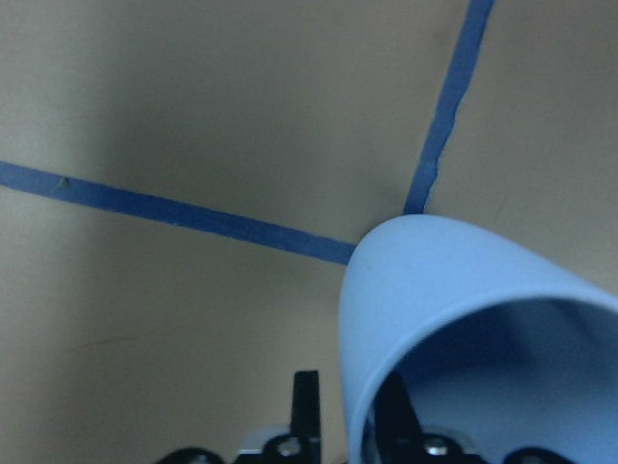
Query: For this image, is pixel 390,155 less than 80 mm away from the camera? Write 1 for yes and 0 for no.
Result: 0
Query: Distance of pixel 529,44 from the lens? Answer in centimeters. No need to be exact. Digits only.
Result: 20
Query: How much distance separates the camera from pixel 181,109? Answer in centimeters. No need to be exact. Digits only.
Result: 20
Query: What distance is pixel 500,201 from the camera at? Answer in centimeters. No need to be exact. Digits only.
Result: 21
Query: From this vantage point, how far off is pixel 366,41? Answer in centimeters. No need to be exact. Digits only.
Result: 19
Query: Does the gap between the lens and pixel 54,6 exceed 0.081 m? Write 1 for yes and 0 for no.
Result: 1
